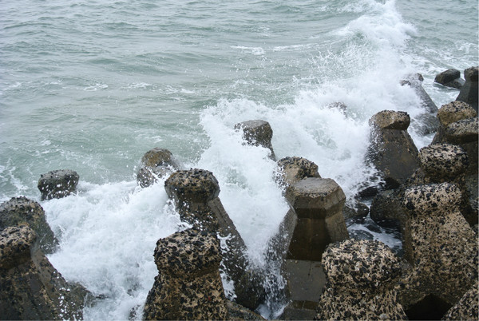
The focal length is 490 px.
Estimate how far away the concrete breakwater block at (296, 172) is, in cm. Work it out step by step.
Opposite edges: (279, 176), (318, 166)
Real size ≈ 36.7 cm
Apparent size = √((318 - 279)² + (176 - 166)²) = 40 px
Distance = focal length · real size / apparent size = 490 · 36.7 / 40 = 449.6 cm
